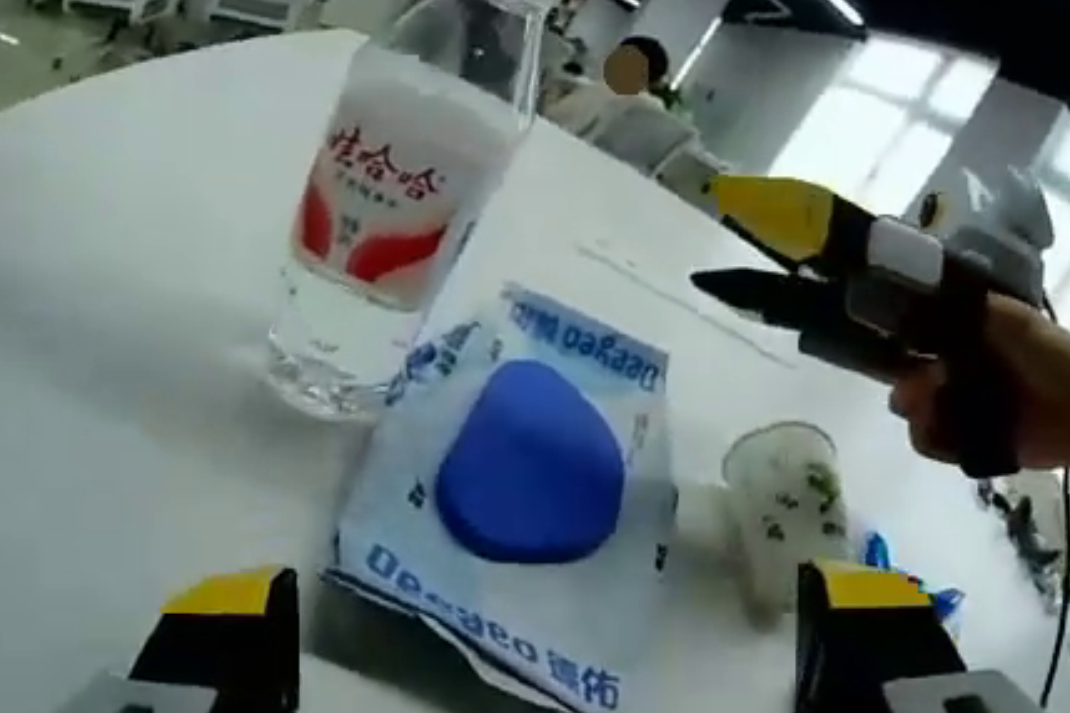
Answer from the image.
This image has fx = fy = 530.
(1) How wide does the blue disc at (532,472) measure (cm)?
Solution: roughly 7.3 centimetres
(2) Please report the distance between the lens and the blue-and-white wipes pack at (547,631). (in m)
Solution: roughly 0.159 metres
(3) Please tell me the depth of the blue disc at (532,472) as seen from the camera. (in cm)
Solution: roughly 20.2 centimetres
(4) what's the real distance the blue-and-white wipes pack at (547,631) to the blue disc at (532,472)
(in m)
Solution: roughly 0.063 metres
